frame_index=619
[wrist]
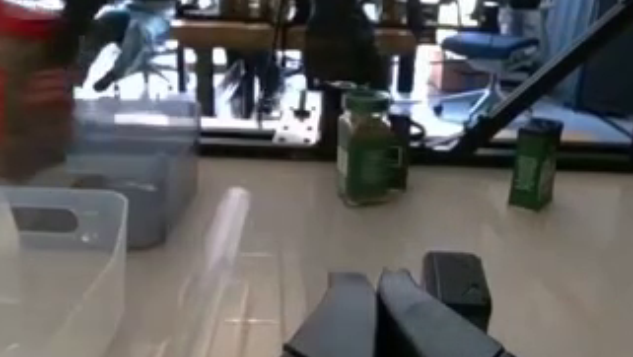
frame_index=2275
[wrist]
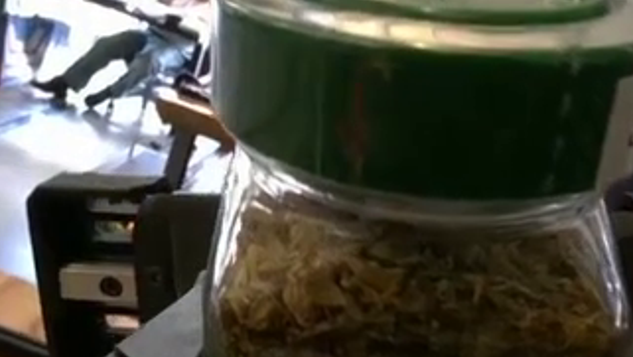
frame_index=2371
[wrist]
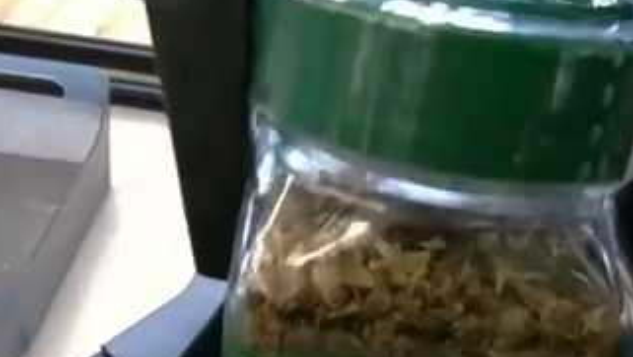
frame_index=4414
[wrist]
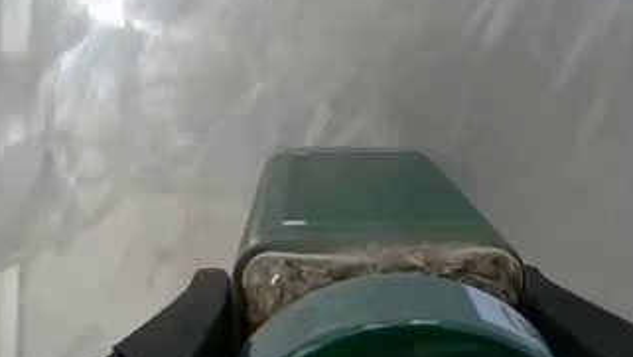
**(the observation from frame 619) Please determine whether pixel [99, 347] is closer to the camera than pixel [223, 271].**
yes

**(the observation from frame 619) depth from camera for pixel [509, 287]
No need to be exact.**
about 0.48 m

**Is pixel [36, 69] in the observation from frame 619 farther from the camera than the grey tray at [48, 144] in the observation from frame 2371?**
no

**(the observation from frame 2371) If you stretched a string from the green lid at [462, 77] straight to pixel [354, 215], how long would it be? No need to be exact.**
about 0.02 m

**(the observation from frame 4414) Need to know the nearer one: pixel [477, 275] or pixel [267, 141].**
pixel [477, 275]

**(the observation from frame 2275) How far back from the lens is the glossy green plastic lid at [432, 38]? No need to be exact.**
about 0.06 m

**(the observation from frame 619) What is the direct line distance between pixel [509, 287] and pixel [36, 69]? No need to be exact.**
about 0.36 m

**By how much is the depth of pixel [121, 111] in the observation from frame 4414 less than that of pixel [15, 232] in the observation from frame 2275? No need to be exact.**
2.43 m

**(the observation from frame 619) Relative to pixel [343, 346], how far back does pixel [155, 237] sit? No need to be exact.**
about 0.44 m

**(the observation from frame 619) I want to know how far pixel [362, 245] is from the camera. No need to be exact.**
about 0.52 m

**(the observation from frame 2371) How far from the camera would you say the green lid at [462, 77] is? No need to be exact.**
about 0.05 m

